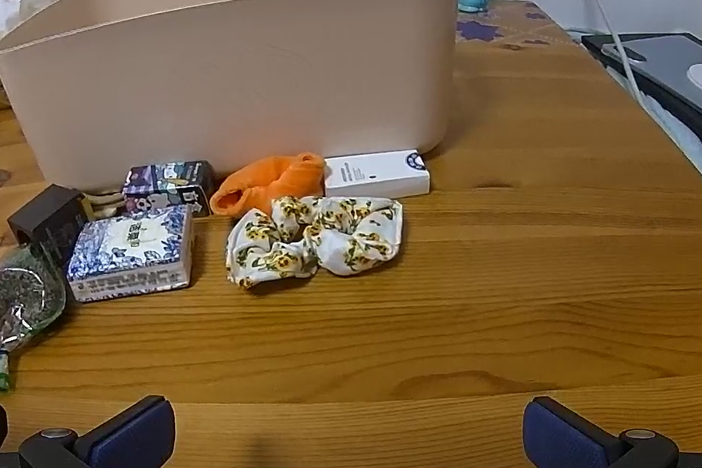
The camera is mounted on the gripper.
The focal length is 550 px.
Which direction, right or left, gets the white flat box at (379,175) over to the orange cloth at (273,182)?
left

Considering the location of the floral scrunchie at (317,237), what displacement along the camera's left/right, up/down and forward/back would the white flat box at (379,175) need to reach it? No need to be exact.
left 3 centimeters, down 4 centimeters and back 5 centimeters

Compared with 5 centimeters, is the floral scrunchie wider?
no

